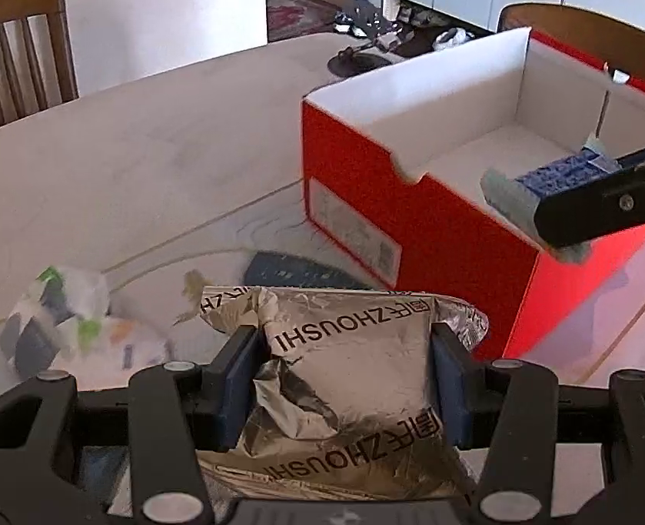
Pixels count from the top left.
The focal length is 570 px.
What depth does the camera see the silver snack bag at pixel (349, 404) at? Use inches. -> 4.8
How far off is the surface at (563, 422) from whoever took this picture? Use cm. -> 9.1
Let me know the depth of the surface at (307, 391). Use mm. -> 125
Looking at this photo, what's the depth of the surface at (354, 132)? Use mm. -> 347
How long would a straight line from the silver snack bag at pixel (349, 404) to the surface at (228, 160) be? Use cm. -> 40.6
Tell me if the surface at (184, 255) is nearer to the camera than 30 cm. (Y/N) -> N
